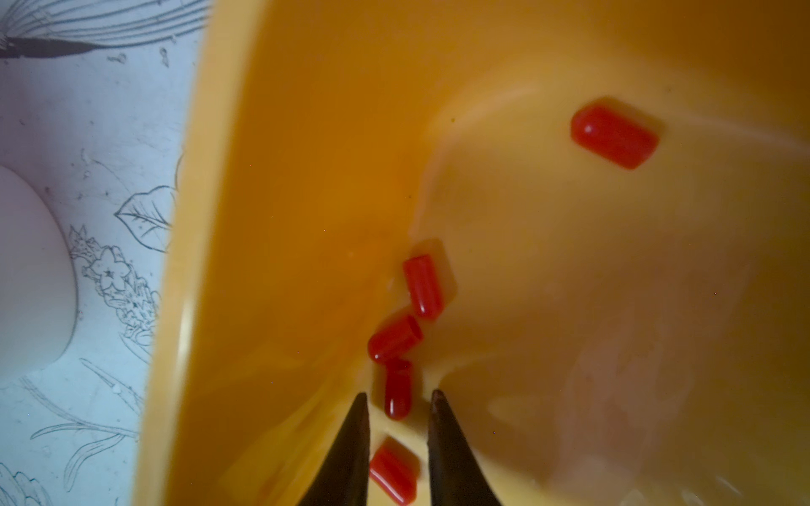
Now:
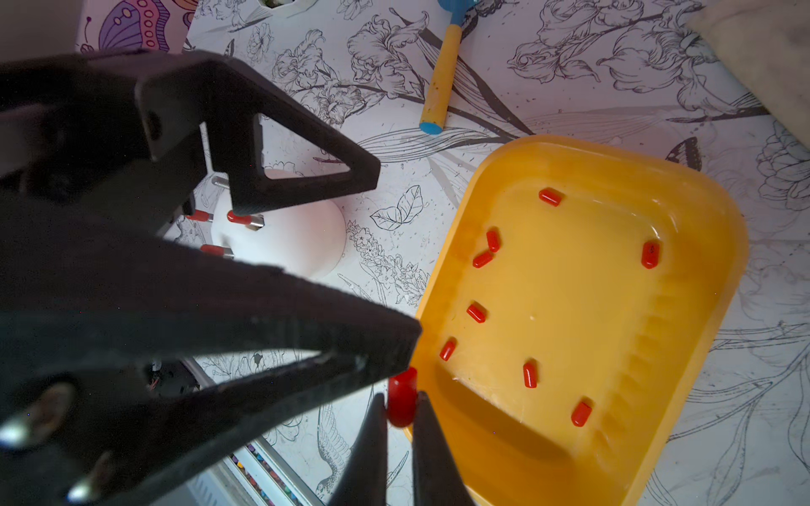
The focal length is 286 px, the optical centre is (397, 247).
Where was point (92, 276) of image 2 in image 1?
moved
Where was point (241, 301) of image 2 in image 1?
moved
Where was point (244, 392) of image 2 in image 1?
moved
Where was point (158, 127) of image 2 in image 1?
moved
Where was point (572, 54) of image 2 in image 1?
out of view
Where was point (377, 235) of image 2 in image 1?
[141, 266]
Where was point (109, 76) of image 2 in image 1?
moved
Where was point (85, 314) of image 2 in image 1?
moved
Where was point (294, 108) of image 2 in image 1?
moved
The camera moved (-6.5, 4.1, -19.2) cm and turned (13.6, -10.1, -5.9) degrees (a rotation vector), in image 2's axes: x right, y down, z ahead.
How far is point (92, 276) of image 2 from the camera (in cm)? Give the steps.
Same point in image 1: it moved, so can't triangulate
Estimated depth ≈ 3.5 cm
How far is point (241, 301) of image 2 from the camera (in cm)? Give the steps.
Same point in image 1: it moved, so can't triangulate
Estimated depth ≈ 4.4 cm
